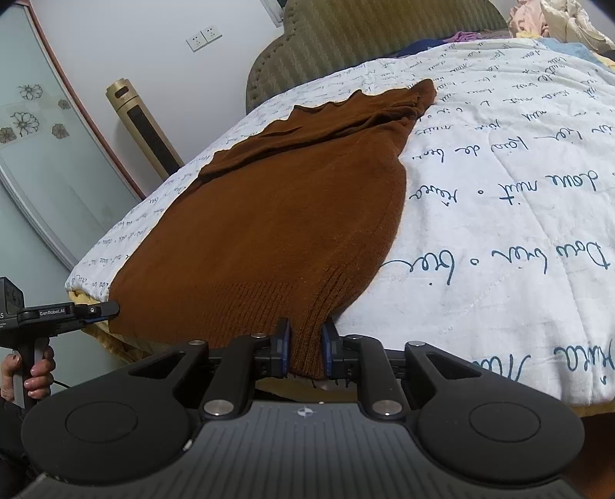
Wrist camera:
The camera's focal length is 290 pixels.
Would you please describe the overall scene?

This is a bedroom seen from a tilted camera, with a brown knitted garment spread out on a bed covered in a white sheet with dark script-like markings. Black gripper fingers are at the bottom of the view, and a hand holding another black device is at the left. A padded headboard, pale walls and a tall gold-coloured appliance are in the background.

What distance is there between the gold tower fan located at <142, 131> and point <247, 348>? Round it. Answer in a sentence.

The 3D distance between the gold tower fan located at <142, 131> and point <247, 348> comes to 134 centimeters.

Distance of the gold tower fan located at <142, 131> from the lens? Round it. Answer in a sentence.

Seen from the camera, the gold tower fan located at <142, 131> lies at a depth of 106 centimeters.

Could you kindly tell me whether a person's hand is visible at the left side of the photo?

Yes, it is.

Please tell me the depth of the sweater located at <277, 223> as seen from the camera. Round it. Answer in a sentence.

By my estimate, the sweater located at <277, 223> is 24 centimeters from the camera.

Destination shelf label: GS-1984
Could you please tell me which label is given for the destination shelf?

GS-1984

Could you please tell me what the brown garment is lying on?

The bed

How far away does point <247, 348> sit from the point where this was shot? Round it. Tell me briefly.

The camera depth at point <247, 348> is 9 centimeters.

